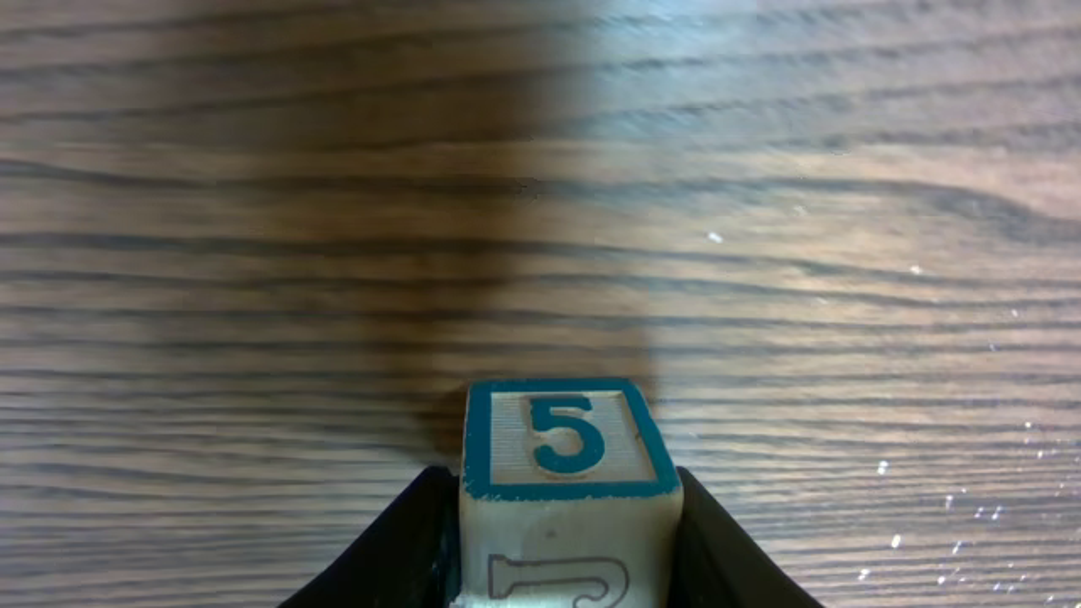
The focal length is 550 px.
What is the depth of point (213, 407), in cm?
9.4
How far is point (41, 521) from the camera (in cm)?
10.1
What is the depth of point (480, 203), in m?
0.085
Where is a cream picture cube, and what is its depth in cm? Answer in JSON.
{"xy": [571, 490], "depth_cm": 7.5}
